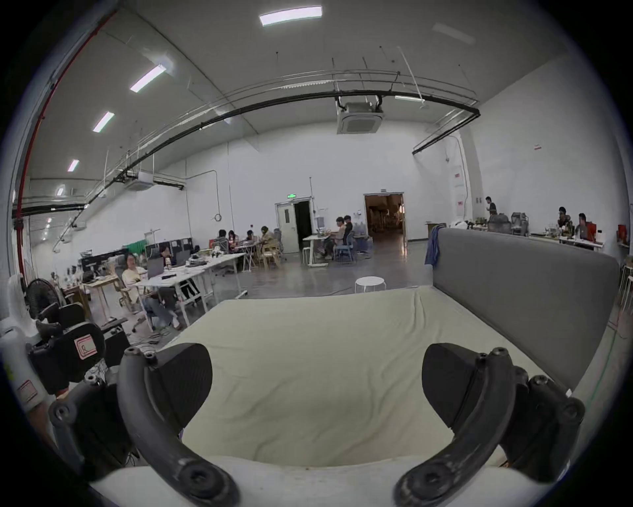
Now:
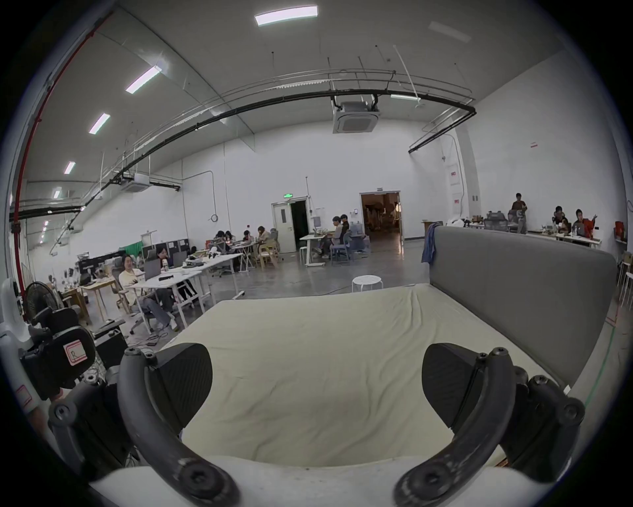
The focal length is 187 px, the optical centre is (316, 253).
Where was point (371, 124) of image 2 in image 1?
[375, 125]
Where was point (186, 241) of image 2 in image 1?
[189, 240]
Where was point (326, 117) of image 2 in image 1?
[330, 117]
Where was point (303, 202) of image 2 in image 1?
[306, 202]
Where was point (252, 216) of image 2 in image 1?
[255, 215]
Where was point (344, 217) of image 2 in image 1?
[348, 218]
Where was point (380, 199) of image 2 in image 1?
[384, 201]
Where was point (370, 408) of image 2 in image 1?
[372, 409]
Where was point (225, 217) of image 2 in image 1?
[229, 217]
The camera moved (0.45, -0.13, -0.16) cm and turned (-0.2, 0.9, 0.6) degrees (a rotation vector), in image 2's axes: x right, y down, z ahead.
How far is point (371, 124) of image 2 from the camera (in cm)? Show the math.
In image 1: (375, 125)
Lens distortion: too large to triangulate
Depth by eye: about 357.3 cm
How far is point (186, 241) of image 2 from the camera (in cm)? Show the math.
In image 1: (189, 240)
Lens distortion: too large to triangulate
Depth by eye: about 748.5 cm
